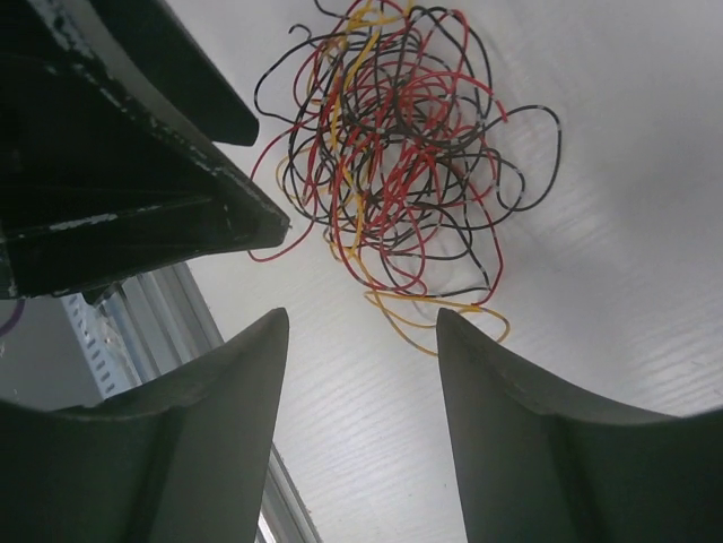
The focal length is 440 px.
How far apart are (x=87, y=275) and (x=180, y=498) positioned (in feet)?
0.24

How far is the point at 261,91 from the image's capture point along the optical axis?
261mm

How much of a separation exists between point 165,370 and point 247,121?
237 mm

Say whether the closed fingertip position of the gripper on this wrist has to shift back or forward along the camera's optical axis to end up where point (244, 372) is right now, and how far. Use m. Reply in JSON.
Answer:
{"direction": "back", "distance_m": 0.051}

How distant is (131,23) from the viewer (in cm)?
13.7

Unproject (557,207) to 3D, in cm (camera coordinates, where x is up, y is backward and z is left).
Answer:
(2.9, -19.0, -8.5)

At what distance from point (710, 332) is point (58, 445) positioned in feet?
0.68

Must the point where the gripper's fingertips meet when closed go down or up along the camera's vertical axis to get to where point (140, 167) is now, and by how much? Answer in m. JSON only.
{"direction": "up", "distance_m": 0.043}

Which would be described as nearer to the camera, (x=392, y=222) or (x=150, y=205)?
(x=150, y=205)

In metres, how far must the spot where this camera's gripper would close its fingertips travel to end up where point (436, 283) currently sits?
0.08

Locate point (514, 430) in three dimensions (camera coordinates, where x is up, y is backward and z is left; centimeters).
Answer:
(-2.6, -7.3, -2.6)

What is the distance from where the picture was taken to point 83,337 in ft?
1.28

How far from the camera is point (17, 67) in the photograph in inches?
3.06

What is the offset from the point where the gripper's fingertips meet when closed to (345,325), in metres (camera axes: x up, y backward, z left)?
(-0.012, -0.102, 0.009)

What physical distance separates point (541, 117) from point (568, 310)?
86 mm

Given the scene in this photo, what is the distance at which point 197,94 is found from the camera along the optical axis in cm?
16.1

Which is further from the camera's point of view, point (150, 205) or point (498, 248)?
point (498, 248)

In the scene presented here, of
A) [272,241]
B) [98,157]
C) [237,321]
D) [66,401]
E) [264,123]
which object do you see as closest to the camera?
[98,157]

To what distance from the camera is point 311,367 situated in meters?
0.27

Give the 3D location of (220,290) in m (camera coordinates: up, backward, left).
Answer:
(-0.011, -0.297, 0.096)

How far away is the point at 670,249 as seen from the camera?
0.17m

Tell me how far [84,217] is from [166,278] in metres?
0.24

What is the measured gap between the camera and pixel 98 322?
37.2cm

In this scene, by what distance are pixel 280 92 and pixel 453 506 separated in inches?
9.88

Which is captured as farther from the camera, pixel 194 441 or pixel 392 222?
pixel 392 222

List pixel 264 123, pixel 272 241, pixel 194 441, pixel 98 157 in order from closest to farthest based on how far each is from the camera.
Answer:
1. pixel 194 441
2. pixel 98 157
3. pixel 272 241
4. pixel 264 123

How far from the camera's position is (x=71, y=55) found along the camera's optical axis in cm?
7.9
